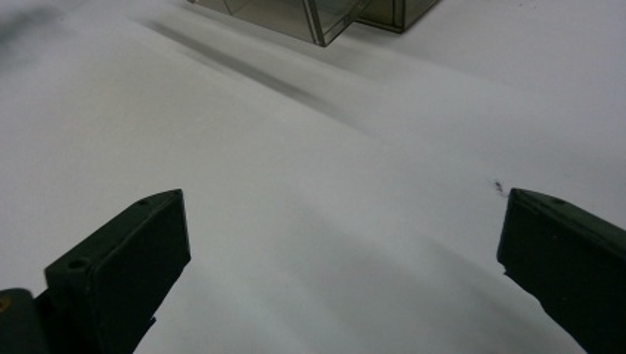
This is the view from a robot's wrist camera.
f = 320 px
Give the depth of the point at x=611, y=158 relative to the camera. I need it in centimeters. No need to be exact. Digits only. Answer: 13
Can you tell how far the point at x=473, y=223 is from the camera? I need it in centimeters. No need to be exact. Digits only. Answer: 13
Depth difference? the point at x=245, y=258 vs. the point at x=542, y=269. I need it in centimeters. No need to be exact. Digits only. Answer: 6
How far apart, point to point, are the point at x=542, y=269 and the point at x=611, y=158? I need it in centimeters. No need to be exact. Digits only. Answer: 9
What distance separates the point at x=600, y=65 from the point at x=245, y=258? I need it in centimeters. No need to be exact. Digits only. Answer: 20
